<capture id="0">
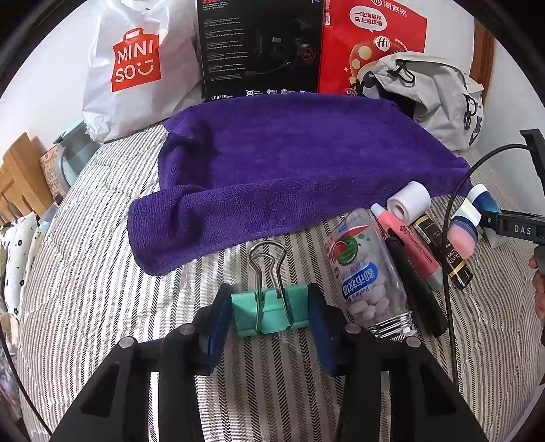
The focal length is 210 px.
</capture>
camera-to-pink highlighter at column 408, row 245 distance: 13.1 centimeters
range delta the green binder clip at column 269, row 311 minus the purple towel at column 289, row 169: -8.1 centimeters
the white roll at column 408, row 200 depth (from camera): 13.6 centimeters
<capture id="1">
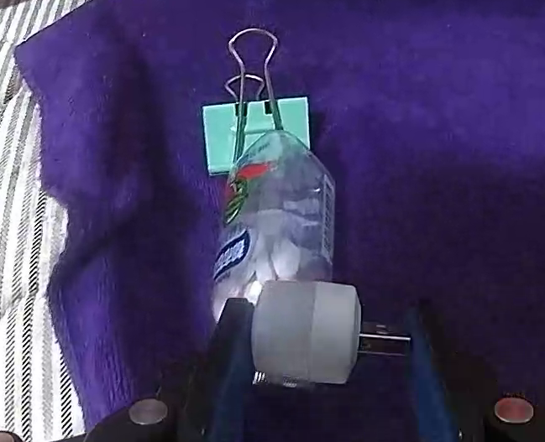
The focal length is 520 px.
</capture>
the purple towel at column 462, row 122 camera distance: 22.1 centimeters
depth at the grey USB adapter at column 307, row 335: 10.6 centimeters
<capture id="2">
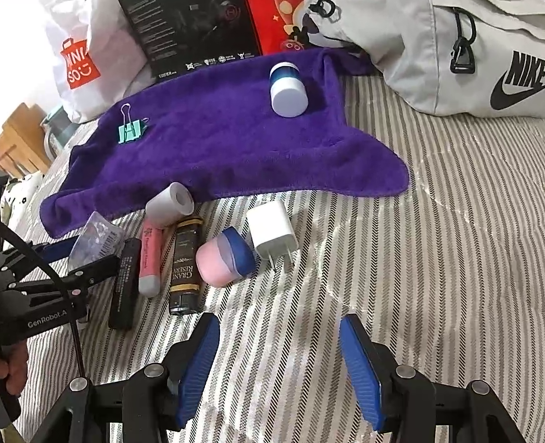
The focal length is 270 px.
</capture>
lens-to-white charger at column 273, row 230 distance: 16.6 centimeters
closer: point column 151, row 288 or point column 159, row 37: Point column 151, row 288
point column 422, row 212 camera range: 17.5 centimeters
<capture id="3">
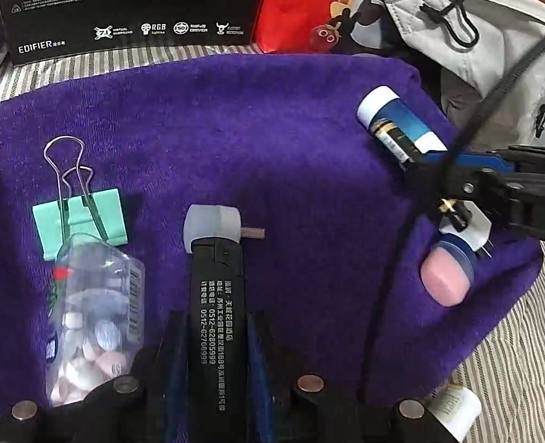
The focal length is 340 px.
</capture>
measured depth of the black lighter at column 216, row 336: 11.1 centimeters
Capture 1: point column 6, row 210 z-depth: 19.6 centimeters
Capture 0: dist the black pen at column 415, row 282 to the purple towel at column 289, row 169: 14.4 centimeters
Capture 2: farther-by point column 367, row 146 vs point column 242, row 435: 5.6 centimeters
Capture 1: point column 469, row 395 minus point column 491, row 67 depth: -16.3 centimeters
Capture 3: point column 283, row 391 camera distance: 7.7 centimeters
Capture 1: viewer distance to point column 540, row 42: 25.5 centimeters
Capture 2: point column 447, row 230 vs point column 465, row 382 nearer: Point column 465, row 382
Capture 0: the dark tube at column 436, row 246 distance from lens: 13.3 centimeters
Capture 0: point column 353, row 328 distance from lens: 7.3 centimeters
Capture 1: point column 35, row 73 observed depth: 19.3 centimeters
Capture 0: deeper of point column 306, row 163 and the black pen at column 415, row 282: Point column 306, row 163
